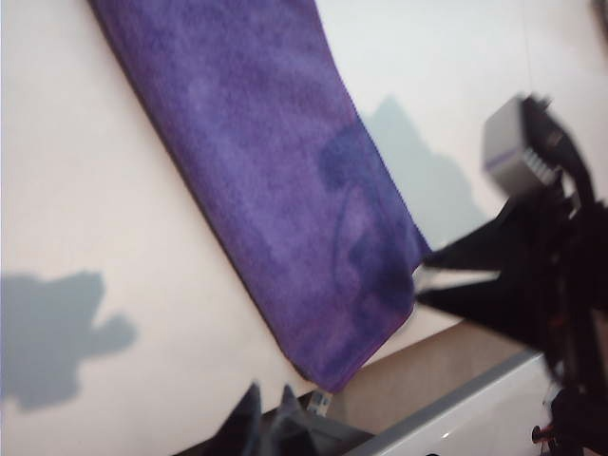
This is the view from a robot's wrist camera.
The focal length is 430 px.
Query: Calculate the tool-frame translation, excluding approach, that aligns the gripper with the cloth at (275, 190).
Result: 0.7 inches to the left / 1.5 inches down
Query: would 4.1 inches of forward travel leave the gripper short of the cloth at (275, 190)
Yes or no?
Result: yes
